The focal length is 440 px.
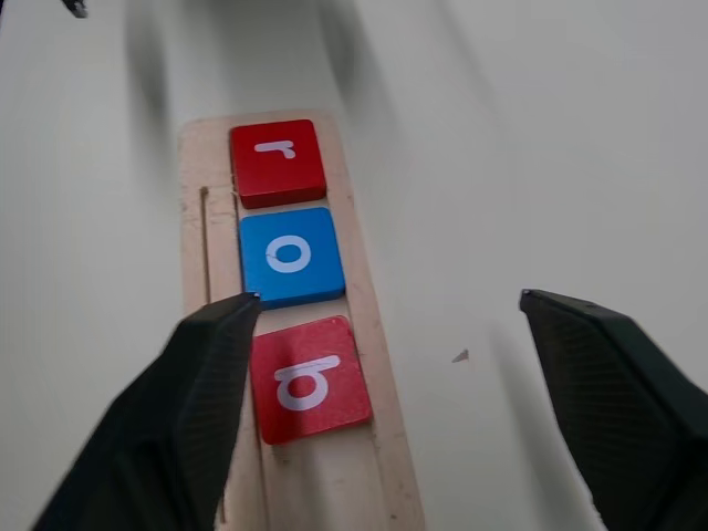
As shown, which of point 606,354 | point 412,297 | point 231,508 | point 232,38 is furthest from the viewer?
point 232,38

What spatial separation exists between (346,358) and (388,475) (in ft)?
0.108

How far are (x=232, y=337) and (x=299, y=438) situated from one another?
0.046 metres

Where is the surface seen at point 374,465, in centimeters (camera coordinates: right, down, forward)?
(0.7, 5.4, 11.8)

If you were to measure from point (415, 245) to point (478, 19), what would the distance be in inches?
4.90

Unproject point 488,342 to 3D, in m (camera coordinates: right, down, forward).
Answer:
(0.044, 0.024, 0.137)

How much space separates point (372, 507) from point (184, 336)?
0.073 meters

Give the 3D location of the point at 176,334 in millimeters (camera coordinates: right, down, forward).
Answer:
(-30, 12, 75)

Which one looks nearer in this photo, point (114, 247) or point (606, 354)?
point (606, 354)

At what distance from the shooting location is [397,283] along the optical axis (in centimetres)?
14.3

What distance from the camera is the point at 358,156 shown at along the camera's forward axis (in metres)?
0.163

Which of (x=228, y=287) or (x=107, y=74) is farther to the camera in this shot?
(x=107, y=74)

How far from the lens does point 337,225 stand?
0.144 m

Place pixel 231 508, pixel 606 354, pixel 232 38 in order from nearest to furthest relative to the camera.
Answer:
pixel 606 354 → pixel 231 508 → pixel 232 38

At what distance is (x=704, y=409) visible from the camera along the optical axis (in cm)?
6.0

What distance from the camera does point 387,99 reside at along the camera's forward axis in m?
0.175

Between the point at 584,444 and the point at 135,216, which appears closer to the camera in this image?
the point at 584,444

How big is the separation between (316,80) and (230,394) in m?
0.138

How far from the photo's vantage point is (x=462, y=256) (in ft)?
0.489

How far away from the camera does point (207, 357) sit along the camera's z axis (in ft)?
0.232

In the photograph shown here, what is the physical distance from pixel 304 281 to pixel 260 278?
0.013 metres

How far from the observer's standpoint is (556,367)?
9.0cm

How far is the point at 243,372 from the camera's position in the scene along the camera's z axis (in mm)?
89
